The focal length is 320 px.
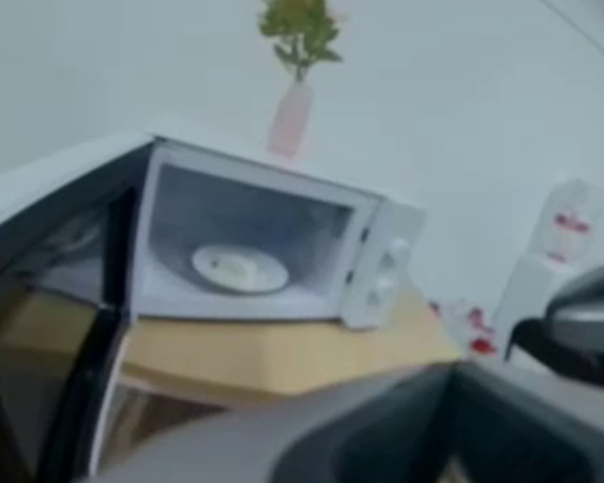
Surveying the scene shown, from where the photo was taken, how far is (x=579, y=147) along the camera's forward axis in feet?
4.141

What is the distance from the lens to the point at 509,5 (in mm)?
1051

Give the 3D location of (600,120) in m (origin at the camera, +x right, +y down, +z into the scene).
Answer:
(1.648, -0.701, 1.198)

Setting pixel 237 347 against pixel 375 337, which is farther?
pixel 375 337

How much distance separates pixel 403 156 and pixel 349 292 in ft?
3.112

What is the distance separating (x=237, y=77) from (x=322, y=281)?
1.007 m

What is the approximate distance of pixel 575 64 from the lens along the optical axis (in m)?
1.111

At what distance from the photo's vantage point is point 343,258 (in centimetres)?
53.3

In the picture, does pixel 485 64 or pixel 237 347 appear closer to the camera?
pixel 237 347

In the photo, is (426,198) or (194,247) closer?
(194,247)

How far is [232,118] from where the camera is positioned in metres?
1.287

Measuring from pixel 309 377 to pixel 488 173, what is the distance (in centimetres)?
133.8

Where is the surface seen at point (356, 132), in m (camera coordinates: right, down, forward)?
(0.203, -0.447, 1.289)

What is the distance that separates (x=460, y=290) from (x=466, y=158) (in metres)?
0.706

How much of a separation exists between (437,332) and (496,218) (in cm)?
108.8

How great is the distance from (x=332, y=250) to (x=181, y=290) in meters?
0.235

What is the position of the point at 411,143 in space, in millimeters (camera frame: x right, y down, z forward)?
(451, -426, 1297)

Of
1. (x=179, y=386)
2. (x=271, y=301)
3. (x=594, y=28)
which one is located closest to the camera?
(x=179, y=386)

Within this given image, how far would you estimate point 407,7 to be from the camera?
3.614ft

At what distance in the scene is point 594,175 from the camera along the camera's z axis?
131.2 cm

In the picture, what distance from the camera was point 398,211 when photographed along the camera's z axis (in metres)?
0.492

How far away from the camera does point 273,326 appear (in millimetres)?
544

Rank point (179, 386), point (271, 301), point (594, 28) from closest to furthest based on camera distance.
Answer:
1. point (179, 386)
2. point (271, 301)
3. point (594, 28)
